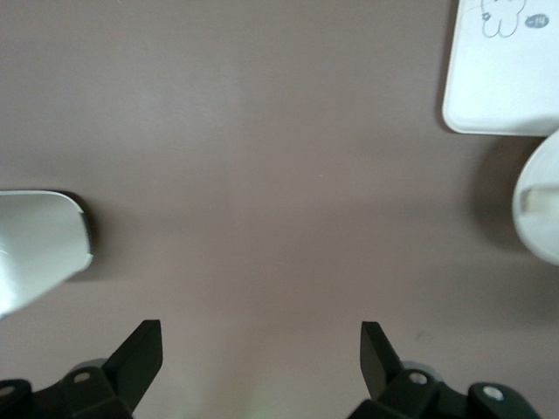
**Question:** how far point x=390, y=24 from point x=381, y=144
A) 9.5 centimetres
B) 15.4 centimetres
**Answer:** B) 15.4 centimetres

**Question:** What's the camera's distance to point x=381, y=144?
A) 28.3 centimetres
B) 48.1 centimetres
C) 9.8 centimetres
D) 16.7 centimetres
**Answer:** B) 48.1 centimetres

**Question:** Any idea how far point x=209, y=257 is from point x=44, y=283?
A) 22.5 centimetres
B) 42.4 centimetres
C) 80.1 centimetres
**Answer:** A) 22.5 centimetres

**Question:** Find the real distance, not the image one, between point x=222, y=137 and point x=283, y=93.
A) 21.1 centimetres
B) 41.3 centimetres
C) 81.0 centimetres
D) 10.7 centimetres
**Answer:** D) 10.7 centimetres

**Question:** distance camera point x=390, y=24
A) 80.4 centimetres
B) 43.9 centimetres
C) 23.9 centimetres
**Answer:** B) 43.9 centimetres

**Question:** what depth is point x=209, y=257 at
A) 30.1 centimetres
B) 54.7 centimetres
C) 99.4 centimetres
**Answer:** B) 54.7 centimetres

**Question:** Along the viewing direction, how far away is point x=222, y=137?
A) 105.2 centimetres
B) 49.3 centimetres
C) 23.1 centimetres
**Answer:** B) 49.3 centimetres

